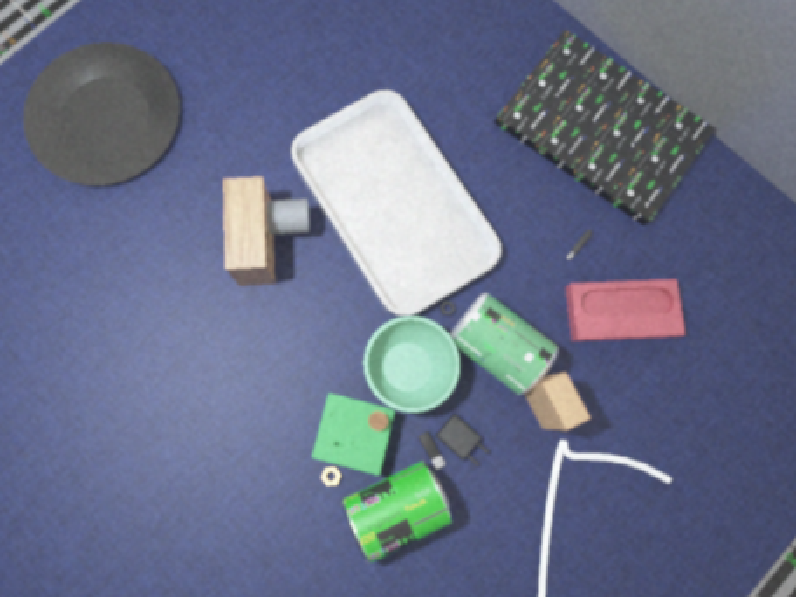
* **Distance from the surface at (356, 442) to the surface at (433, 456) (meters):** 0.101 m
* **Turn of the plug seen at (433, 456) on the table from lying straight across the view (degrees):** 61 deg
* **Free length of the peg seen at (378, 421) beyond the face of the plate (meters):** 0.012 m
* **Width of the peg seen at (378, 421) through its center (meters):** 0.022 m
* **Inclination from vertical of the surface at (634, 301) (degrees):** 90 deg
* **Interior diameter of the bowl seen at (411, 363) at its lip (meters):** 0.103 m
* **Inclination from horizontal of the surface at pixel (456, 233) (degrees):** 0 deg
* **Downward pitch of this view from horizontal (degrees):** 78 deg
